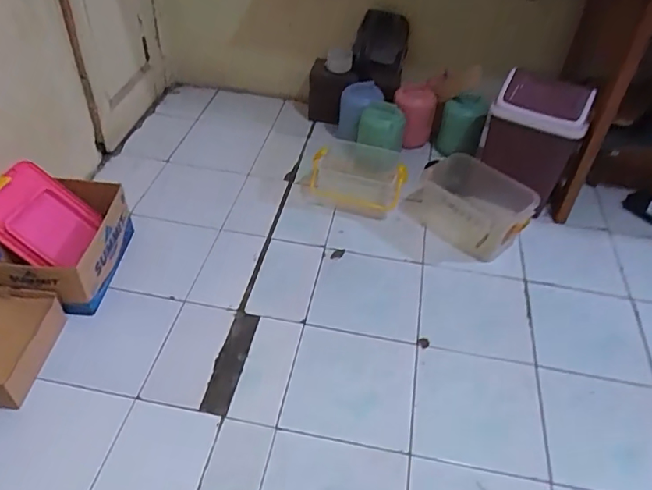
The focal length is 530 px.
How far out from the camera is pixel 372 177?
1700mm

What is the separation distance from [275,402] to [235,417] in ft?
0.307

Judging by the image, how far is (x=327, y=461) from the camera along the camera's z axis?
3.658ft

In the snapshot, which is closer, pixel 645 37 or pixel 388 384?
pixel 388 384

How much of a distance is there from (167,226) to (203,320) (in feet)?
1.317

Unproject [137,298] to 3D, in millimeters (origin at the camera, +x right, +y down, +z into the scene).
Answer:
(-494, 140, 1380)

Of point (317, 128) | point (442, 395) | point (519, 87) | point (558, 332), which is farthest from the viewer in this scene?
point (317, 128)

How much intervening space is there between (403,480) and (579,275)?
2.747 ft

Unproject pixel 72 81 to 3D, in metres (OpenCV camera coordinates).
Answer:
(-0.728, -0.470, 1.515)

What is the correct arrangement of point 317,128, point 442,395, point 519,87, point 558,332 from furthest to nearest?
point 317,128
point 519,87
point 558,332
point 442,395

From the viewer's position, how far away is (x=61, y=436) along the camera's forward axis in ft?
3.780

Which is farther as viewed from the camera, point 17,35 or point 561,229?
point 561,229

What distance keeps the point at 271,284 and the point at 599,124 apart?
1118mm

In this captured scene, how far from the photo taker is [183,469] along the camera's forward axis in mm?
1116

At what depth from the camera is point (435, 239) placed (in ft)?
5.224

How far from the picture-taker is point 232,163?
5.918ft

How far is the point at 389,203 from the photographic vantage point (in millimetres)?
1670

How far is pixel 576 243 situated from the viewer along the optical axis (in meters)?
1.685

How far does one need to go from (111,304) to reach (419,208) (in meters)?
0.944

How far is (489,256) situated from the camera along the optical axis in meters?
1.557

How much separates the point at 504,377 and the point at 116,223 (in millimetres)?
1067

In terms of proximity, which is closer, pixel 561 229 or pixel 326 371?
pixel 326 371

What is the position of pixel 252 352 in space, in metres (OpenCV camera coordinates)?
(-0.179, 0.261, 1.280)
